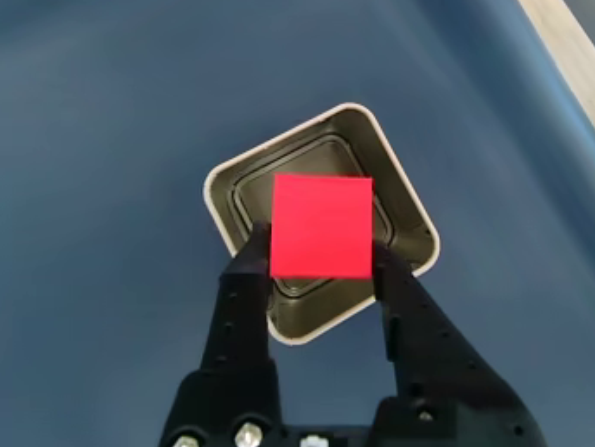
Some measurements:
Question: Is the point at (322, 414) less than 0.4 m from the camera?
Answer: yes

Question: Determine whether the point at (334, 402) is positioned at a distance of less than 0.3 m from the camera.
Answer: yes

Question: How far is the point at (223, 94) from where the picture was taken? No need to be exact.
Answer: 0.24 m

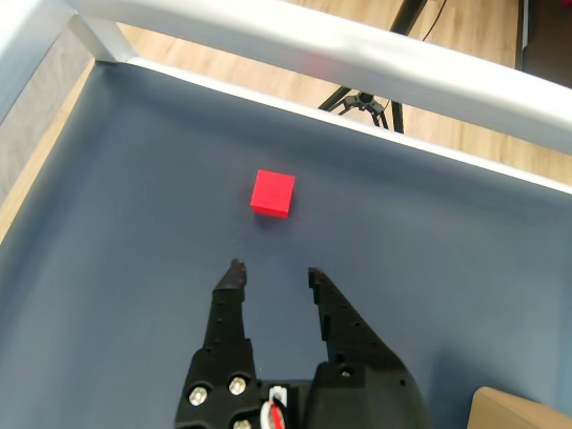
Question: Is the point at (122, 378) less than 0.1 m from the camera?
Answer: no

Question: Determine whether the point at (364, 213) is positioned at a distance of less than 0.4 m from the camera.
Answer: yes

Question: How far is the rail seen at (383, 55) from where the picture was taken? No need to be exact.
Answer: 0.16 m

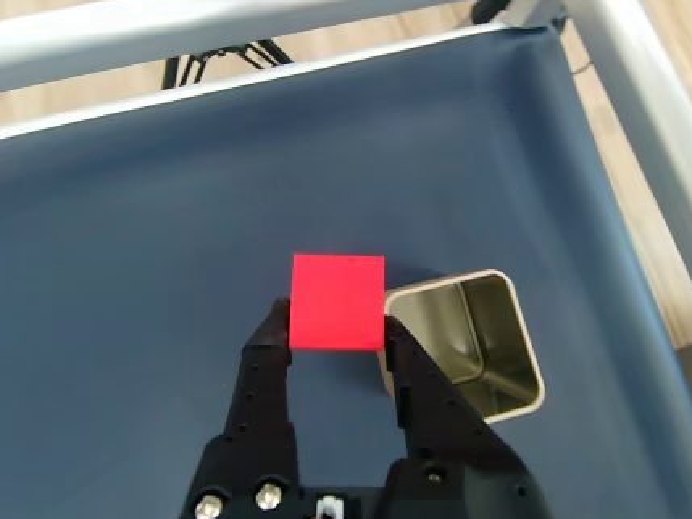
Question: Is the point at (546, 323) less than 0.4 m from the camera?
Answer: yes

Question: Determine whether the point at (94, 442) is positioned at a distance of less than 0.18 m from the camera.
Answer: no

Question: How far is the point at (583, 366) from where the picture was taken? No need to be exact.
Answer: 0.27 m

